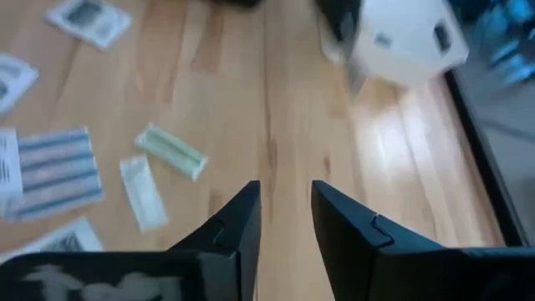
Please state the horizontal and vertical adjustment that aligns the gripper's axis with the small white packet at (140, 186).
The alignment correction needed for the small white packet at (140, 186) in the tool frame is 11.3 cm to the left and 5.0 cm down.

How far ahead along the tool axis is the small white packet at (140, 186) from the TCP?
Looks like 9.8 cm.

